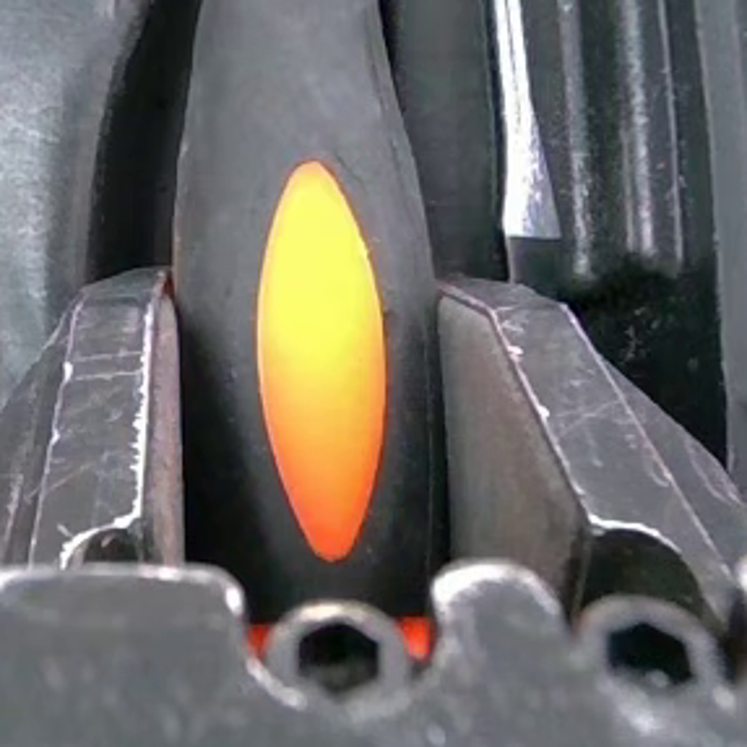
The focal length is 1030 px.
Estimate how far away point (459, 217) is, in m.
0.114
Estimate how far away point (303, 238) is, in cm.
8.4
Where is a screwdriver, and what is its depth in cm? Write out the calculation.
Position in the image: (282, 282)
Edges: (183, 142), (401, 130)
Size in pixels = √((401 - 183)² + (142 - 130)²) = 218 px
True size ≈ 1.9 cm
Distance from the camera = focal length · true size / size in pixels = 1030 · 1.9 / 218 = 9.0 cm
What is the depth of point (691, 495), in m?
0.062
